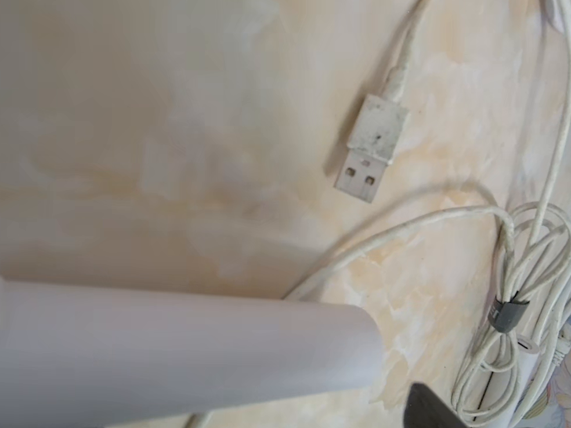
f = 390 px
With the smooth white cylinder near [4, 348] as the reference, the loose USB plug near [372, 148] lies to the right in the picture.
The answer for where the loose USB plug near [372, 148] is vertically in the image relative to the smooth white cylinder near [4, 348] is up.
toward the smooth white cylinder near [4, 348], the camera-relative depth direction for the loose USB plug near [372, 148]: closer
